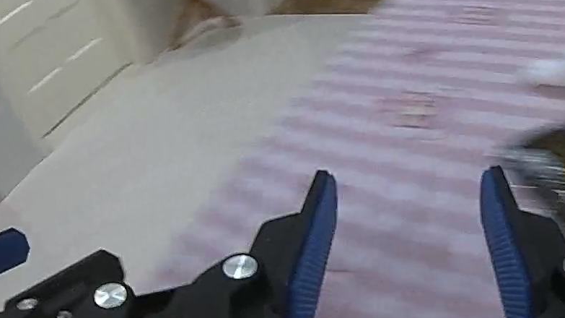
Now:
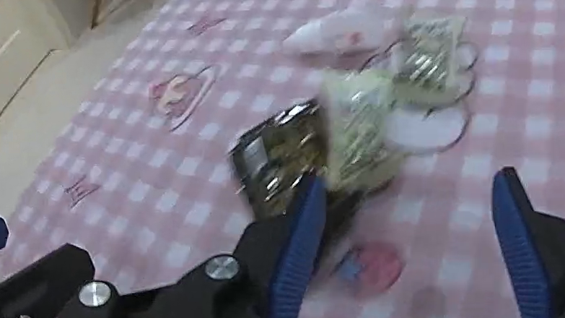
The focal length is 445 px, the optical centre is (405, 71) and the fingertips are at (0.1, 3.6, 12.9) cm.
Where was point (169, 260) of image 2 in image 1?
[455, 248]
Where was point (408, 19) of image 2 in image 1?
out of view
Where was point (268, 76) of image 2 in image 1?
[509, 101]
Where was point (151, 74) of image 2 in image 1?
[378, 89]
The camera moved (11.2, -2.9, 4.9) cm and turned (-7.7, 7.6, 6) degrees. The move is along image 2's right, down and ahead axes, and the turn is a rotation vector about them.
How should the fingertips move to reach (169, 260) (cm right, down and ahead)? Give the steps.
Same point in image 1: (455, 248)
Lens distortion: too large to triangulate
Depth ~ 16.9 cm
Right of the camera ~ -10.8 cm
Down from the camera ~ 8.6 cm
Offset = (right, down, depth) - fingertips = (-10.8, 8.6, 16.9) - (0.1, 3.6, 12.9) = (-10.9, 5.0, 4.0) cm
Would closing now pinch that exact spot? no
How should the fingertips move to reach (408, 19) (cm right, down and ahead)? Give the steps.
Same point in image 1: out of view, so can't triangulate
Depth ~ 27.2 cm
Right of the camera = (x - centre x) * depth / focal length = (408 - 405) * 27.2 / 445 = 0.2 cm
Down from the camera = (y - centre y) * depth / focal length = (19 - 71) * 27.2 / 445 = -3.2 cm
Offset = (right, down, depth) - fingertips = (0.2, -3.2, 27.2) - (0.1, 3.6, 12.9) = (0.1, -6.8, 14.3) cm
Would closing now pinch that exact spot? no
